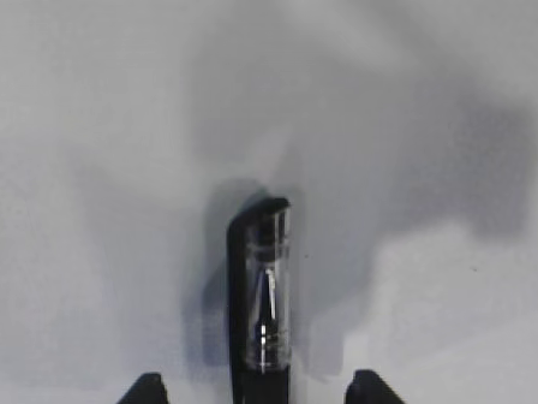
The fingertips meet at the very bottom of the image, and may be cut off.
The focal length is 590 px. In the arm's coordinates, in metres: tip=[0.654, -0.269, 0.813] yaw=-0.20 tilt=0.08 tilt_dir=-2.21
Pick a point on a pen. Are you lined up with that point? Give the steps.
Pen: pixel (264, 349)
Spot straight below the gripper: (253, 364)
Gap right in the picture ≈ 0.002 m
Gap up in the picture ≈ 0.004 m
Picture right, in the arm's axes = (cos(yaw), sin(yaw)) = (cos(-0.20), sin(-0.20)) = (0.980, -0.199)
Picture up, in the arm's axes = (-sin(yaw), cos(yaw)) = (0.199, 0.980)
Move = gap right × picture right + gap up × picture up = 0.002 × (0.980, -0.199) + 0.004 × (0.199, 0.980) = (0.003, 0.004) m
Target = tip + move = (0.654, -0.269) + (0.003, 0.004) = (0.657, -0.265) m
Distance to move = √(0.003² + 0.004²) = 0.005 m
Lined up (within 0.02 m)? 0.005 < 0.02, so yes
